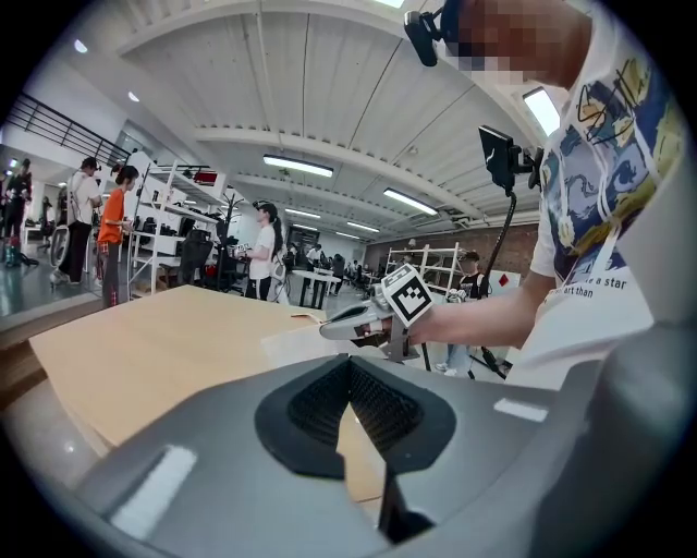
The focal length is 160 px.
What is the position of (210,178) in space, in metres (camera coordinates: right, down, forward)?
(-4.979, -3.563, 4.354)

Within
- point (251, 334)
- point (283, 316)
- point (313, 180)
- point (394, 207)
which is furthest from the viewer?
point (394, 207)

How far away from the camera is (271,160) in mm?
2100

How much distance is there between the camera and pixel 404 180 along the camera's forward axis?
2336 mm

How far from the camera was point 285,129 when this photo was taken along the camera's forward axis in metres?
1.777

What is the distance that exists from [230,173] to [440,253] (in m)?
5.195

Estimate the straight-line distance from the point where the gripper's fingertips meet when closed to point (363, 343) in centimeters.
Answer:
21.0

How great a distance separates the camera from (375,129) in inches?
63.68

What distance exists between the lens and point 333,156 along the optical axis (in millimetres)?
2068

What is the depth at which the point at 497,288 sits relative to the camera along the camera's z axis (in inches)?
77.96

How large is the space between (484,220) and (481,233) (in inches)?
18.95

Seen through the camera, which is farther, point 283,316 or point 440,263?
point 440,263

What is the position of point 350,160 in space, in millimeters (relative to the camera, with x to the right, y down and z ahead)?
(18, -1712, 2129)

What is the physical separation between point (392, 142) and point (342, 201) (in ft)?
7.629

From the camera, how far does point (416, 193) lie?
9.921 ft

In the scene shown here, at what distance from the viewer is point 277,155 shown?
2.459m

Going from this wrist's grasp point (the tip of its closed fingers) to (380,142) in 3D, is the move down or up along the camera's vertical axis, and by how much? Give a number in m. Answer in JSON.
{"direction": "up", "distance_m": 1.879}

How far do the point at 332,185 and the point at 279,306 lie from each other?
3460 mm

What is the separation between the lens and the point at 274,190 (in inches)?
160.53

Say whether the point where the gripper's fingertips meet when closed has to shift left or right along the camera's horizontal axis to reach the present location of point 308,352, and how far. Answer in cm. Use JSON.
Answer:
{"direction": "left", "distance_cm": 7.8}

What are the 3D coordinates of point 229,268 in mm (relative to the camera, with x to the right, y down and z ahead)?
(-1878, -128, 2252)

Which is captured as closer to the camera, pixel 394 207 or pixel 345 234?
pixel 394 207

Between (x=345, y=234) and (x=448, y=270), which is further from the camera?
(x=345, y=234)

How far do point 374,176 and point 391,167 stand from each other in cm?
59.2

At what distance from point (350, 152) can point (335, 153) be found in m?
0.218

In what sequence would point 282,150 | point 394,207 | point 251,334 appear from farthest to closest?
point 394,207 → point 282,150 → point 251,334

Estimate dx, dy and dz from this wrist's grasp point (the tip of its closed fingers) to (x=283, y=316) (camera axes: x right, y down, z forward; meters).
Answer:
(-0.357, 0.160, 0.724)
